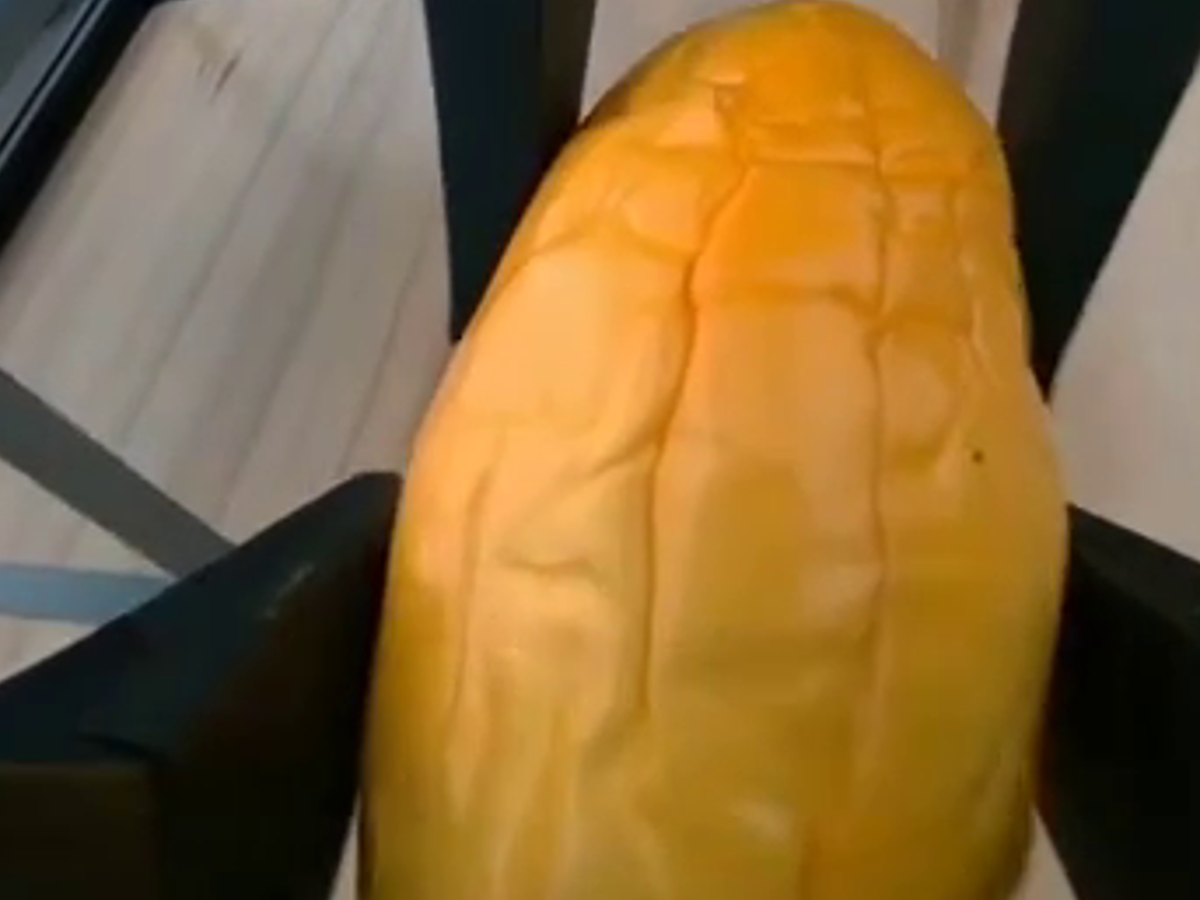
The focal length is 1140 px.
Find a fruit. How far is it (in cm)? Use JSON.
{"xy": [725, 569], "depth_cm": 7.0}
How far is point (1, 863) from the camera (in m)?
0.05
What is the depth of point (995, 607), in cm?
7.3
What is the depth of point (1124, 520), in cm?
23.1
